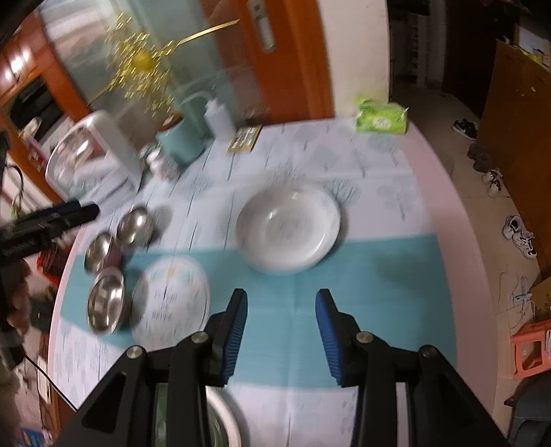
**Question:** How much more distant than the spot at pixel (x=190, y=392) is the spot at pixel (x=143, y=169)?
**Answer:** Around 60.1 centimeters, I think.

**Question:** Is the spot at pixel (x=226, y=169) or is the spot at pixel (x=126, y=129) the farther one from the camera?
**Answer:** The spot at pixel (x=126, y=129) is the farther one.

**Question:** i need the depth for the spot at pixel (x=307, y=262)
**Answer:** The camera is 32.8 centimeters from the spot at pixel (x=307, y=262).

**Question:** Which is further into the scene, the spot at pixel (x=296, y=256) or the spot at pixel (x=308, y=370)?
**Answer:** The spot at pixel (x=296, y=256) is the more distant one.

